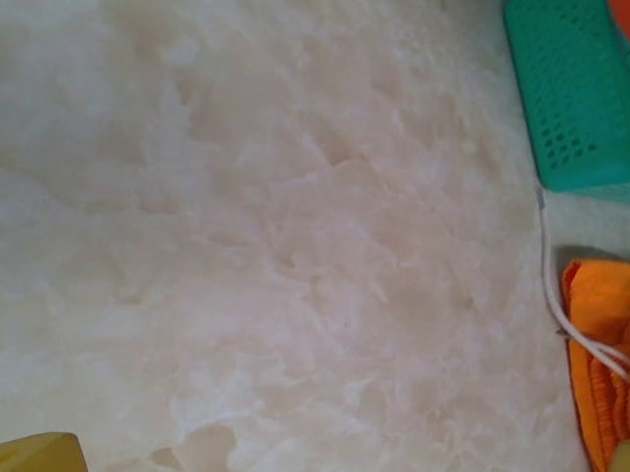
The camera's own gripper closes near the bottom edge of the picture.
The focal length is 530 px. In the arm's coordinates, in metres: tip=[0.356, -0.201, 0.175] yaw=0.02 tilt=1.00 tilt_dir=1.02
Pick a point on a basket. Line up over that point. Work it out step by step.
Basket: pixel (574, 62)
Where the gripper would land: (92, 455)
Gap right in the image ≈ 0.306 m
Gap up in the image ≈ 0.308 m
Image right, in the arm's axes = (cos(yaw), sin(yaw)) = (cos(0.02), sin(0.02)) = (1.000, 0.020)
Image up, in the arm's axes = (-sin(yaw), cos(yaw)) = (-0.020, 1.000)
Move = gap right * image right + gap up * image up = 0.306 * (1.000, 0.020) + 0.308 * (-0.020, 1.000) = (0.300, 0.314) m
Goal = tip + move = (0.356, -0.201) + (0.300, 0.314) = (0.656, 0.113) m
Length of the move = sqrt(0.300^2 + 0.314^2) = 0.434 m
Lined up to begin with (within 0.02 m)? 0.434 >= 0.02, so no
